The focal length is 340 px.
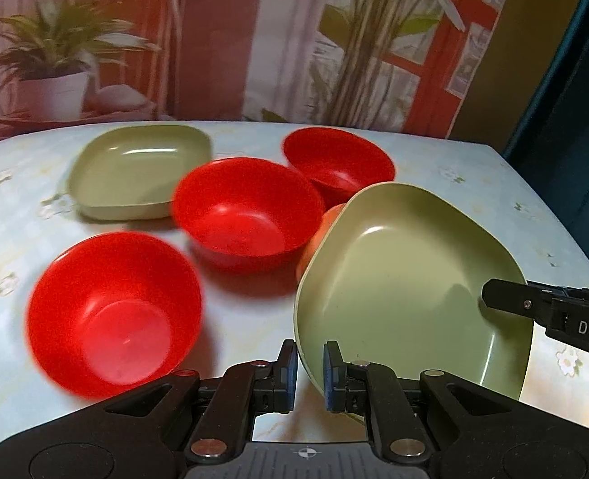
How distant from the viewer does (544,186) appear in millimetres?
510

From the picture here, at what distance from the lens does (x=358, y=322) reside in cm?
17.2

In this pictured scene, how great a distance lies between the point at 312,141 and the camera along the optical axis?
1.101 ft

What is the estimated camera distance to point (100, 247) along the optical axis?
0.631 feet

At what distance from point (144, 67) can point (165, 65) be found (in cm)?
3.2

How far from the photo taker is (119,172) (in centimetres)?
31.1

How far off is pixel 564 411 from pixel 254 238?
1.025ft

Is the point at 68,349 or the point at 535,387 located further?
the point at 535,387

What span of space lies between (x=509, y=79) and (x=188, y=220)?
0.600 metres

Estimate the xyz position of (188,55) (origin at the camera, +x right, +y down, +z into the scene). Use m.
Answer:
(-0.149, -0.259, 0.413)

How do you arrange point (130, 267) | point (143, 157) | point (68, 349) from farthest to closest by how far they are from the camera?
point (143, 157) > point (130, 267) > point (68, 349)

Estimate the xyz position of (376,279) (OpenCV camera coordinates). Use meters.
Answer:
(0.046, 0.022, 0.187)

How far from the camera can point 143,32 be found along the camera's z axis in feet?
1.211

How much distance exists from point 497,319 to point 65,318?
271mm

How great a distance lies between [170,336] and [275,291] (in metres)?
0.080

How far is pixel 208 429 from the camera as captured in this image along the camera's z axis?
6.2cm

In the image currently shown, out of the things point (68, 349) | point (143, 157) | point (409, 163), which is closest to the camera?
point (68, 349)

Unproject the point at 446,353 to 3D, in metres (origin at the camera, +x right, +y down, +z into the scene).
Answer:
(0.085, 0.063, 0.171)

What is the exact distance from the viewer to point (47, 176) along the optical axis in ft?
0.968

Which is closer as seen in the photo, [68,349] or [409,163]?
[68,349]

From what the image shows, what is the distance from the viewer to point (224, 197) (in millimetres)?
279

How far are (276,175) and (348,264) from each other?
11.8 cm

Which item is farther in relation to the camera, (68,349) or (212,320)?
(212,320)
